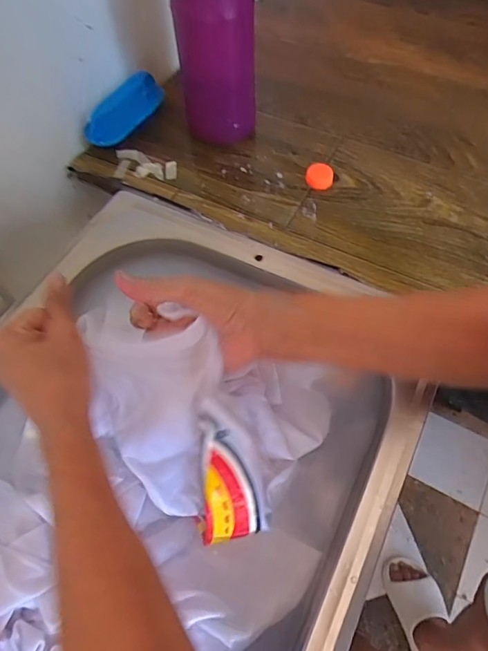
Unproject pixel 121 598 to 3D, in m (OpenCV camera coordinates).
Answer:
(-0.063, 0.141, 0.227)

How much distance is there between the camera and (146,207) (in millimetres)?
500

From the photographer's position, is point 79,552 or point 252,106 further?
point 252,106

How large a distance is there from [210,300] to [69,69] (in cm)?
35.7

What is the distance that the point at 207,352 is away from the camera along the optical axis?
1.166ft

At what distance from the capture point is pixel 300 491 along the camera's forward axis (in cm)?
39.6

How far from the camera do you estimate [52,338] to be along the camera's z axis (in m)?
0.320

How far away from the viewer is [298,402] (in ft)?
1.384

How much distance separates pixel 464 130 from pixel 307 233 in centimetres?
27.3

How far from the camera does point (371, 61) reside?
65.3 cm

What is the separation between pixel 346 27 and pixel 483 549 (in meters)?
1.154

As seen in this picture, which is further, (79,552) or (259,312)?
(259,312)

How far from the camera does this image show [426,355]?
13.02 inches

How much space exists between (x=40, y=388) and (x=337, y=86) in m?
0.578

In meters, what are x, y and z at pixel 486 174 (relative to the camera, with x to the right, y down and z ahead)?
(0.294, -0.183, 0.532)

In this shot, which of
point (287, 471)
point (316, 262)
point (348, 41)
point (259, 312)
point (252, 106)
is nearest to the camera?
point (259, 312)

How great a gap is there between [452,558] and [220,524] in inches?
38.14

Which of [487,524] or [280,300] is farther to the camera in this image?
[487,524]

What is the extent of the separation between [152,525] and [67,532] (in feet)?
0.448

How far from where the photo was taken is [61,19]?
45.9cm

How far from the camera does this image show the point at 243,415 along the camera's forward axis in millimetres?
409

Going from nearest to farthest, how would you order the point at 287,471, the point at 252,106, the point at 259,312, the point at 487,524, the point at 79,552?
1. the point at 79,552
2. the point at 259,312
3. the point at 287,471
4. the point at 252,106
5. the point at 487,524

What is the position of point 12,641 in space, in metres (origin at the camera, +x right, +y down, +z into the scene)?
(-0.164, 0.224, 0.311)
